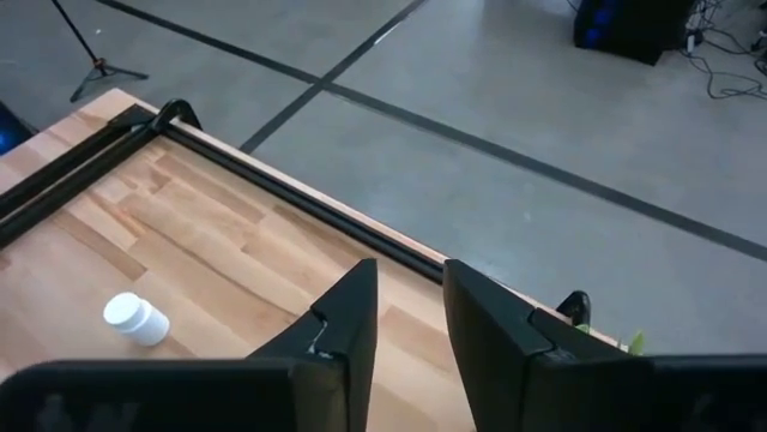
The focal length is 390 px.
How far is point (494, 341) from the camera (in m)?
0.07
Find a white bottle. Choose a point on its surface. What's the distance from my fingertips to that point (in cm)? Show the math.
Where the fingertips would meet: pixel (419, 282), depth ≈ 10.9 cm
White bottle: pixel (137, 319), depth ≈ 41.9 cm
Ahead = object depth − fingertip depth = 41.9 − 10.9 = 31.0 cm
Right of the fingertips ≈ -27.5 cm
Down from the fingertips ≈ 9.4 cm
Straight-line distance = √(ahead² + right² + down²) = √(31.0² + (-27.5)² + 9.4²) = 42.5 cm
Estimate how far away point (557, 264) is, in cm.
151.1
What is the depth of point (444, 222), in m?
1.64
